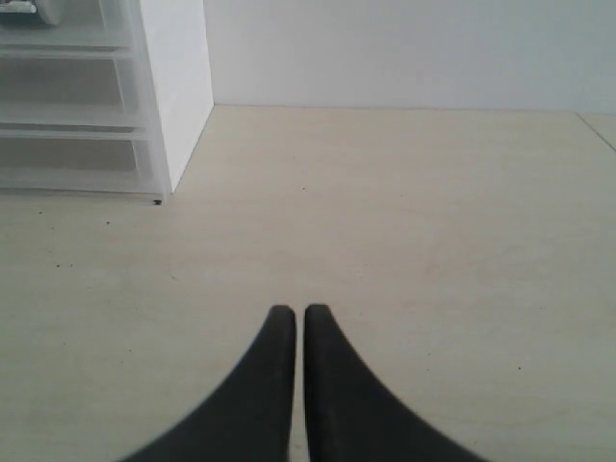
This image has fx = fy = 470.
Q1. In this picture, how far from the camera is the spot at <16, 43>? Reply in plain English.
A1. The camera is separated from the spot at <16, 43> by 397 mm.

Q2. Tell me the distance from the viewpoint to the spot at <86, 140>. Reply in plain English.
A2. Measured from the camera, the spot at <86, 140> is 444 mm away.

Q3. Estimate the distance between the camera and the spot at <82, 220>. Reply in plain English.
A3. Measured from the camera, the spot at <82, 220> is 446 mm away.

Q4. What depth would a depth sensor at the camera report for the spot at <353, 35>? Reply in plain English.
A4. In this image, the depth of the spot at <353, 35> is roughly 607 mm.

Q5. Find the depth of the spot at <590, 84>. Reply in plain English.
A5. The z-distance from the camera to the spot at <590, 84> is 634 mm.

